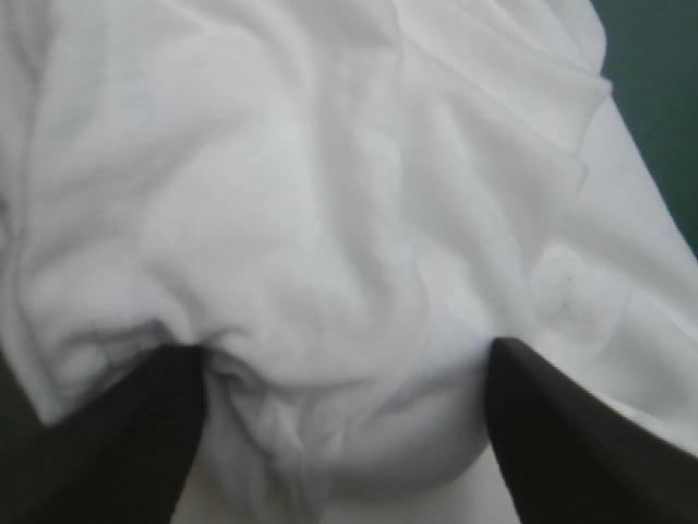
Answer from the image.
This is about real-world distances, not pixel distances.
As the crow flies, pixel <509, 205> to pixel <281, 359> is 6.7 centimeters.
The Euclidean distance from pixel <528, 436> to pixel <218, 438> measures 6.7 centimeters.
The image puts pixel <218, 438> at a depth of 12.3 centimeters.
